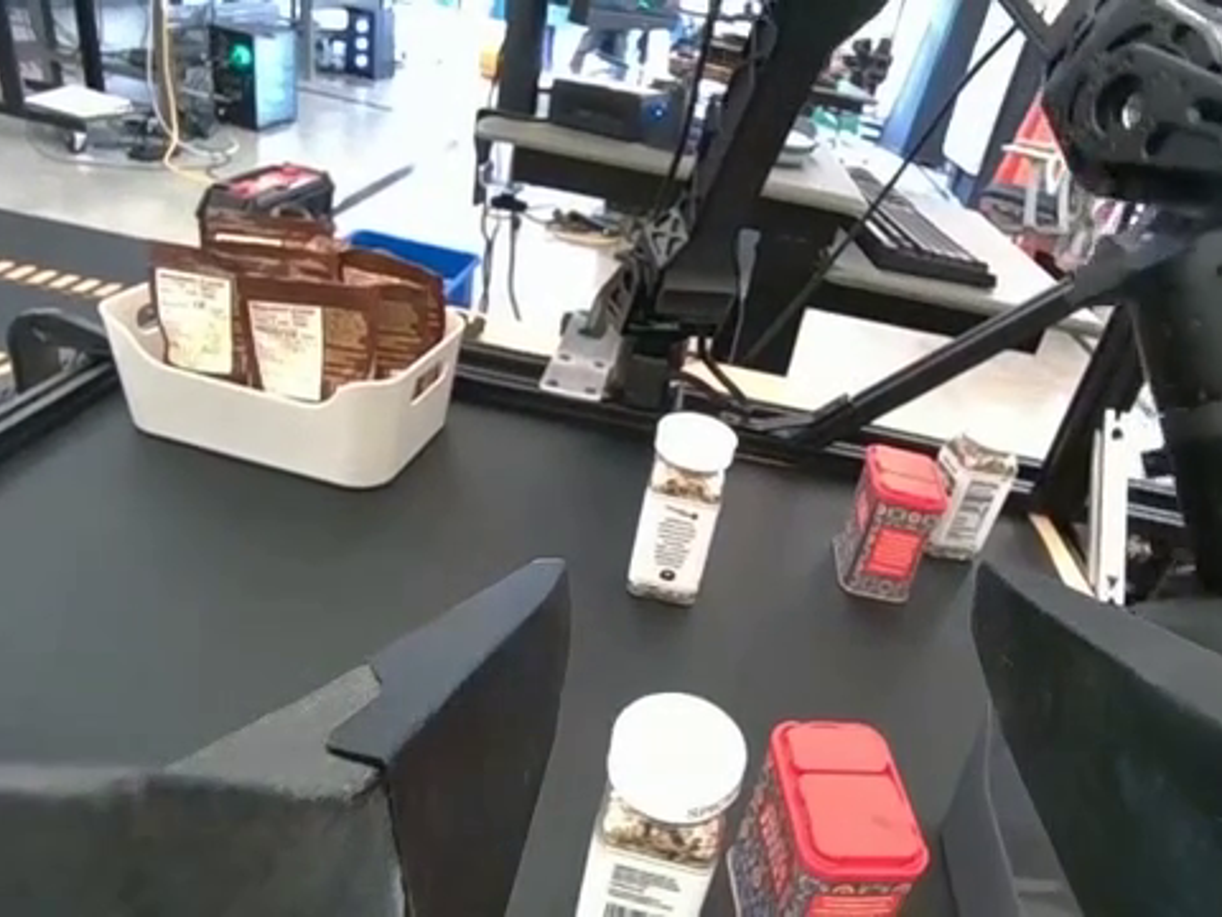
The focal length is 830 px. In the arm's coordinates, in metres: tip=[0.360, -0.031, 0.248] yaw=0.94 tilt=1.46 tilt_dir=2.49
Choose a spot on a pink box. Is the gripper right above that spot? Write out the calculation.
Pink box: pixel (828, 816)
Spot straight below the gripper: below the image
Error right in the image ≈ 0.072 m
Error up in the image ≈ 0.116 m
Image right, in the arm's axes = (cos(yaw), sin(yaw)) = (cos(0.94), sin(0.94)) = (0.590, 0.808)
Image up, in the arm's axes = (-sin(yaw), cos(yaw)) = (-0.808, 0.590)
Move = error right × image right + error up × image up = 0.072 × (0.590, 0.808) + 0.116 × (-0.808, 0.590) = (-0.051, 0.127) m
New position = tip + move = (0.360, -0.031) + (-0.051, 0.127) = (0.309, 0.096) m
Distance to move = √((-0.051)² + 0.127²) = 0.137 m
Lined up (within 0.02 m)? 0.137 ≥ 0.02, so no
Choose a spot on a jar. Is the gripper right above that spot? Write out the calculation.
Jar: pixel (668, 803)
Spot straight below the gripper: below the image
Error right in the image ≈ 0.011 m
Error up in the image ≈ 0.095 m
Image right, in the arm's axes = (cos(yaw), sin(yaw)) = (cos(0.94), sin(0.94)) = (0.590, 0.808)
Image up, in the arm's axes = (-sin(yaw), cos(yaw)) = (-0.808, 0.590)
Move = error right × image right + error up × image up = 0.011 × (0.590, 0.808) + 0.095 × (-0.808, 0.590) = (-0.070, 0.065) m
New position = tip + move = (0.360, -0.031) + (-0.070, 0.065) = (0.290, 0.034) m
Distance to move = √((-0.070)² + 0.065²) = 0.096 m
Lined up (within 0.02 m)? 0.096 ≥ 0.02, so no
